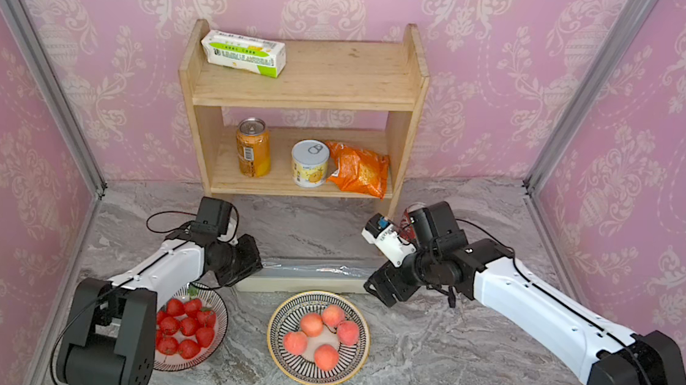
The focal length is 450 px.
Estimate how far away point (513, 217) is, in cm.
115.8
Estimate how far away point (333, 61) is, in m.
0.833
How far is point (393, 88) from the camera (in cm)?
78.1
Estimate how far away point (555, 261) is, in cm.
109.6
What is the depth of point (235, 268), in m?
0.858
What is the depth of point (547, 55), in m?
0.975
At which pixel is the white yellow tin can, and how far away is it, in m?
(309, 157), 0.903 m
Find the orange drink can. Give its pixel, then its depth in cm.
(253, 135), 86.6 cm
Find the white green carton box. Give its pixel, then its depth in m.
(238, 51), 0.781 m
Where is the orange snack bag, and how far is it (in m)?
(367, 172), 0.886 m
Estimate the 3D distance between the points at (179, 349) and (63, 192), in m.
0.512
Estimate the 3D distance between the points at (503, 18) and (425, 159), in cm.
38.3
